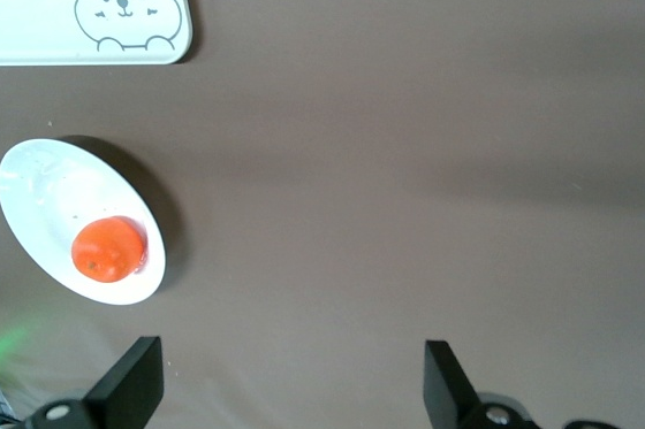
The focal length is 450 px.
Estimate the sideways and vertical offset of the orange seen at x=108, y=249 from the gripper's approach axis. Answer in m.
Move 0.229 meters to the left and 0.046 meters down.
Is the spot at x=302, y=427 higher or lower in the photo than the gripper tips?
In the photo, the spot at x=302, y=427 appears lower than the gripper tips.
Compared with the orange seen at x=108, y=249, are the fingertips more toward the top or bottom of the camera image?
The fingertips are closer to the bottom edge than the orange seen at x=108, y=249.
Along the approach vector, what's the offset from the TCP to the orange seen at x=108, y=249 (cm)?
33.0 centimeters in the pointing direction.
